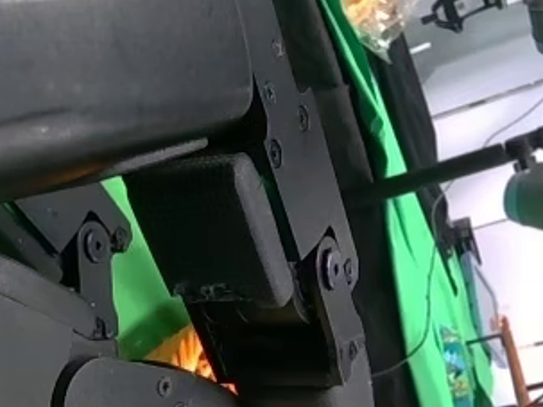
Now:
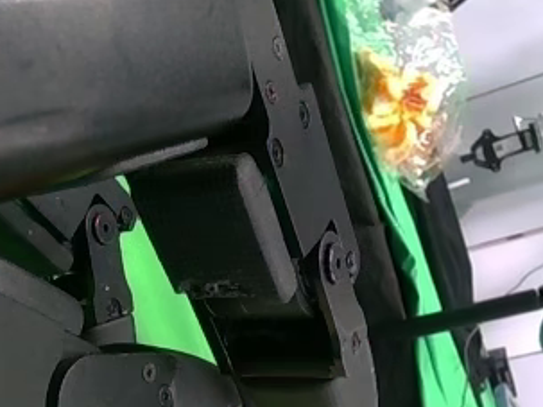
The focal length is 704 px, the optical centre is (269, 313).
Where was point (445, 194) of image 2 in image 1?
[407, 59]
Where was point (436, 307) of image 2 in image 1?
[402, 169]
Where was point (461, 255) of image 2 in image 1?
[425, 121]
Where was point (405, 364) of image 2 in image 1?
[375, 228]
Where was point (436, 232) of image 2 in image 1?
[400, 95]
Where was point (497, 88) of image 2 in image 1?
out of view
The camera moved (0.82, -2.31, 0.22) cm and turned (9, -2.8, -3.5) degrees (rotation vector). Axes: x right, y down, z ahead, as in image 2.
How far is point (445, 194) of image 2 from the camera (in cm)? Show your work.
Same point in image 1: (407, 59)
Lens distortion: small
With the camera's turn undone = (407, 59) rotated by (-9, 2.8, 3.5) degrees = (448, 186)
Parallax in y = 186 - 194 = -8 px, too small to triangulate
Depth by eye ≈ 136.5 cm
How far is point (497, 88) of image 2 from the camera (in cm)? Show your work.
Same point in image 1: out of view, so can't triangulate
Depth by eye ≈ 180.1 cm
